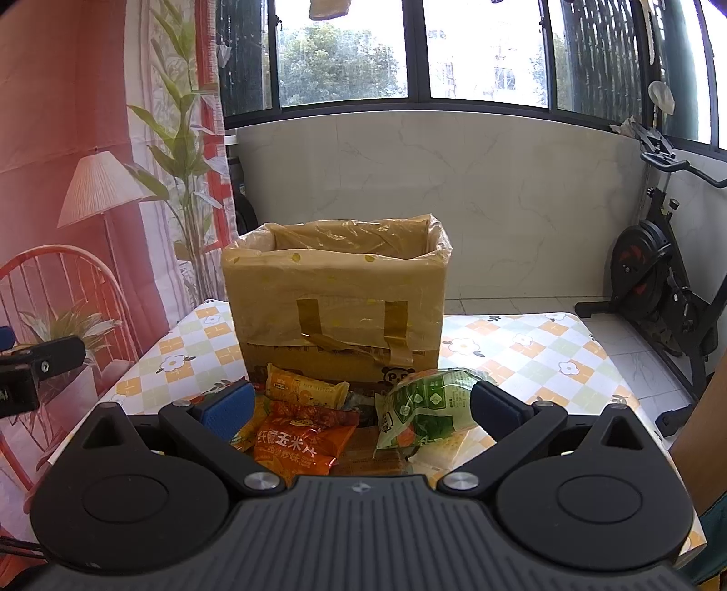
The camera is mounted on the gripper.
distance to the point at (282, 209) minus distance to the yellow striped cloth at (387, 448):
Not visible
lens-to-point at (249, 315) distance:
18.1 in
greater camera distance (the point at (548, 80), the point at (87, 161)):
The point at (548, 80)
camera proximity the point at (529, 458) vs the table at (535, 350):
The point at (529, 458)
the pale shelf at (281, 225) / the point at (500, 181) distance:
Not in this picture
